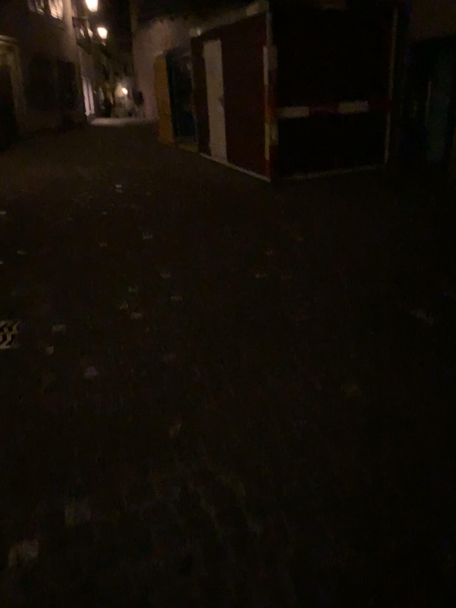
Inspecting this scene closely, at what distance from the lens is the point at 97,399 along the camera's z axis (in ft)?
8.15

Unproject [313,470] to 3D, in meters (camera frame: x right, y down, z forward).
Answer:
(0.33, 0.66, 1.93)

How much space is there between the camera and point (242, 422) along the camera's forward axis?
223cm

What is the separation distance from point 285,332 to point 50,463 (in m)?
1.49

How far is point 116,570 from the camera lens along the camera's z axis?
158 cm

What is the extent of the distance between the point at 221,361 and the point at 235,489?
37.6 inches

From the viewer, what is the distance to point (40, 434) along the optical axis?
88.1 inches

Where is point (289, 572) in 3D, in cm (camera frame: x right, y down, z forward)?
(19, 84, 155)

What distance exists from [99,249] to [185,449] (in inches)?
125

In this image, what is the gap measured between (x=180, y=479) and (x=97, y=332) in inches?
58.6

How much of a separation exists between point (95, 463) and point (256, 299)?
5.76 ft

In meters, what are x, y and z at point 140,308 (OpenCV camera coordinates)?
(-0.60, 0.08, 3.48)

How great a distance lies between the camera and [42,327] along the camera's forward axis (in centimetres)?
331

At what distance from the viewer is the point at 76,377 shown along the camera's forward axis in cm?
269

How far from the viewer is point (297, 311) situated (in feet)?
10.7

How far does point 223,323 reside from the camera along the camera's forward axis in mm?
3178

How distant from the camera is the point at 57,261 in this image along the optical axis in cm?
465
